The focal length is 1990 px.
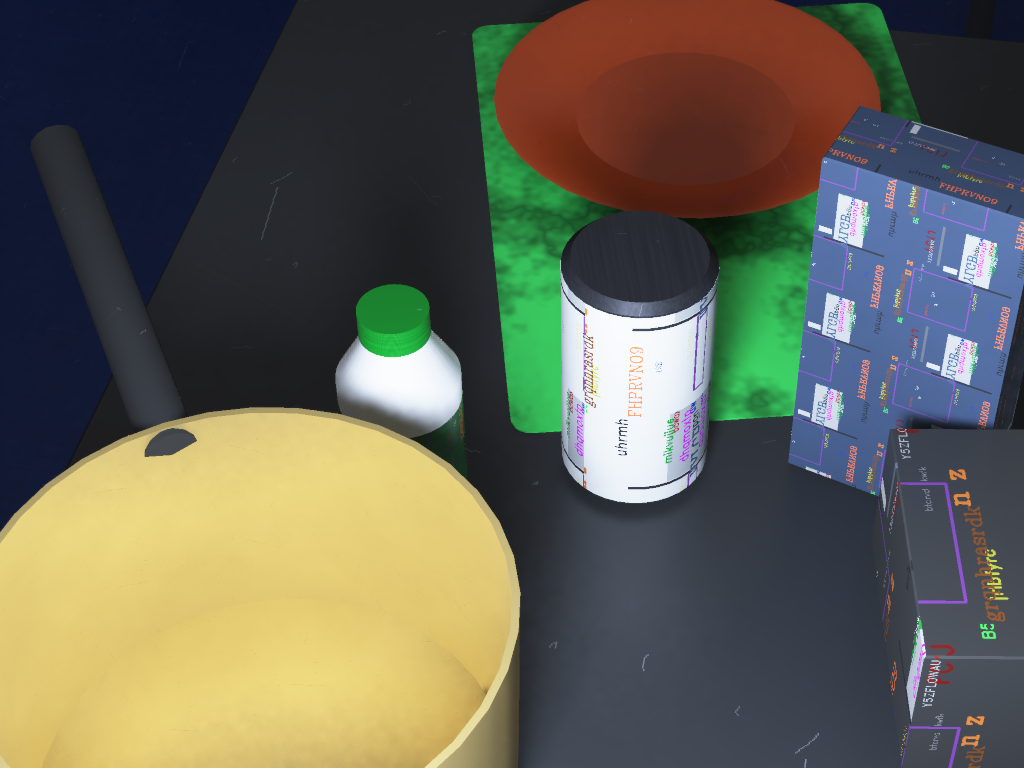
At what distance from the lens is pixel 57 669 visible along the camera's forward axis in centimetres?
79.5

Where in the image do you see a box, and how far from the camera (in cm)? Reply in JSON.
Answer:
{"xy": [908, 294], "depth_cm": 80.5}

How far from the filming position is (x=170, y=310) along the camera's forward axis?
0.99 meters

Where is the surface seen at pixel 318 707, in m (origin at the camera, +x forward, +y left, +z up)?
(0.812, 0.079, -0.132)

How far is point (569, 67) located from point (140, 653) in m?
0.44

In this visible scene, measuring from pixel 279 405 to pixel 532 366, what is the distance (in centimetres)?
12.2

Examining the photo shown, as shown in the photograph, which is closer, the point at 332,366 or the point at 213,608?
the point at 213,608

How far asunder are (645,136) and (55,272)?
3.357 ft

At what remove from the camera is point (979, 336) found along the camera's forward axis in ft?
2.62

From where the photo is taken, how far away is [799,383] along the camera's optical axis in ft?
2.85

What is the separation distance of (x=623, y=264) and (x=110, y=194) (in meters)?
1.31

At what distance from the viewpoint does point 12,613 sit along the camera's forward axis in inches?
29.55

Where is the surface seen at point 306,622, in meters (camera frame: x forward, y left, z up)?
(0.843, 0.087, -0.101)

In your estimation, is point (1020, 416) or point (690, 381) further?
point (1020, 416)

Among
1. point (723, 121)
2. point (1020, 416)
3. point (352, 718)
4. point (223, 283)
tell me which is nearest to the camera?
point (352, 718)

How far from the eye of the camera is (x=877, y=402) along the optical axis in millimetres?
853

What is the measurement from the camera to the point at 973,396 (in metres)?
0.82

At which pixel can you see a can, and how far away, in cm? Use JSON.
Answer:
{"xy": [637, 355], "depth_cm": 82.0}

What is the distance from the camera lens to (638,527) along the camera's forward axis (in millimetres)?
882
